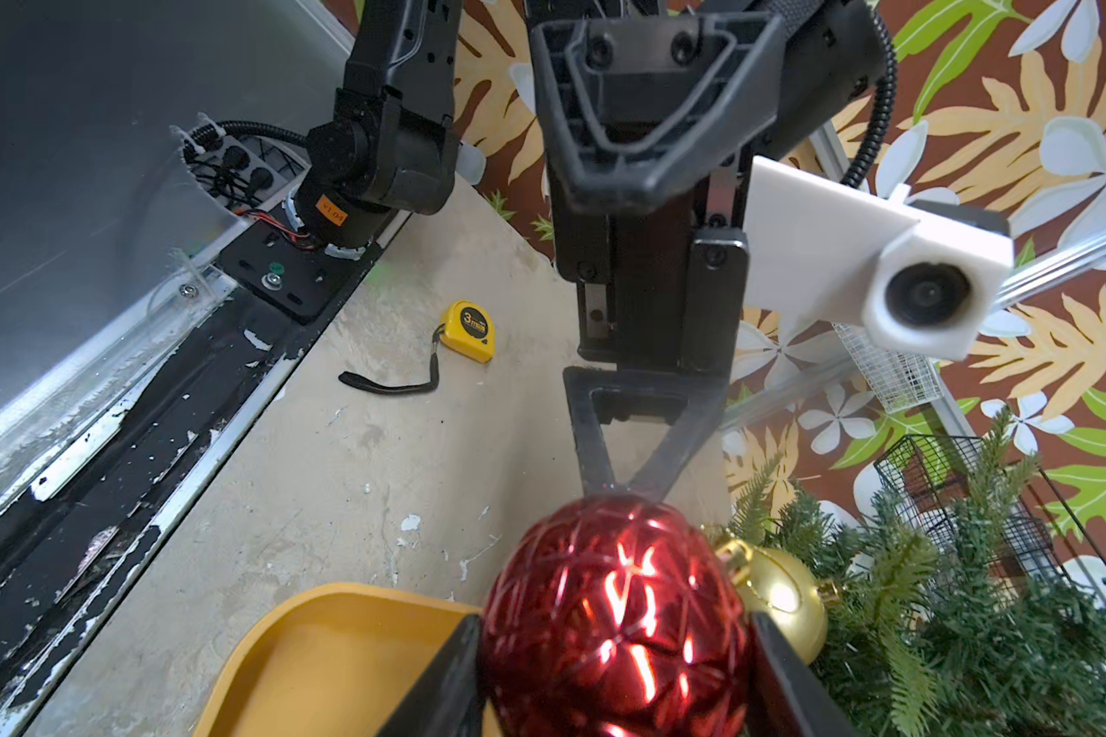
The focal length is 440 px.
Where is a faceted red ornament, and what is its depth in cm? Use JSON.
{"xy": [614, 634], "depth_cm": 7.1}
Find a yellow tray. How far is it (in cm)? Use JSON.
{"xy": [314, 681], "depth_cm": 26.8}
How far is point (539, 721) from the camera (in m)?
0.070
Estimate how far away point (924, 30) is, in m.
0.516
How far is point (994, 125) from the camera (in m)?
0.581
